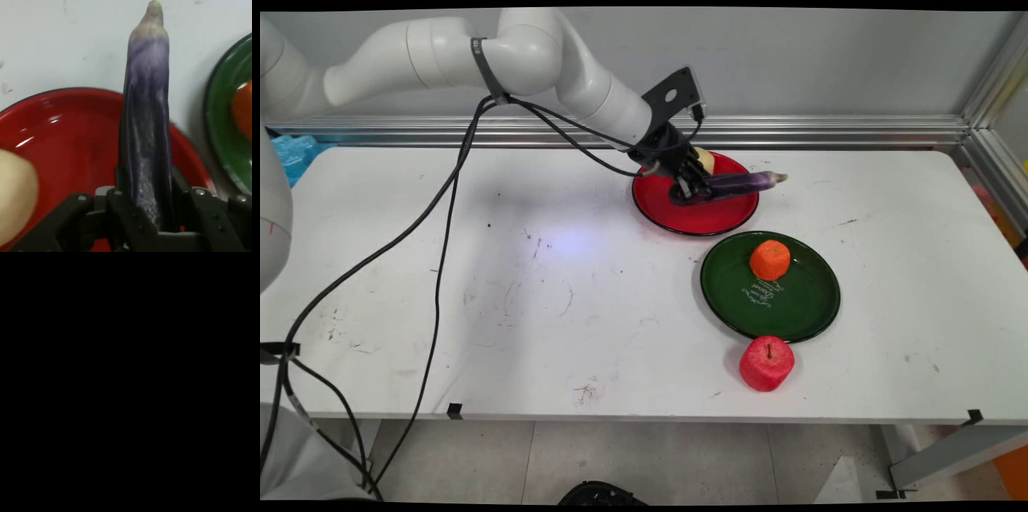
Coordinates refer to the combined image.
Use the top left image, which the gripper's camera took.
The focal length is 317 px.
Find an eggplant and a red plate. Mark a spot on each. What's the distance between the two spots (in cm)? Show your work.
Eggplant: at (146, 131), depth ≈ 16.2 cm
Red plate: at (67, 136), depth ≈ 32.4 cm
Difference across the image ≈ 5.4 cm
Depth difference = 32.4 − 16.2 = 16.2 cm
Distance = √(difference across the image² + depth difference²) = √(5.4² + 16.2²) = 17.1 cm
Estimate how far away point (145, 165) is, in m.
0.157
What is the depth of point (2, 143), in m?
0.317
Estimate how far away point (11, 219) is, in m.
0.250
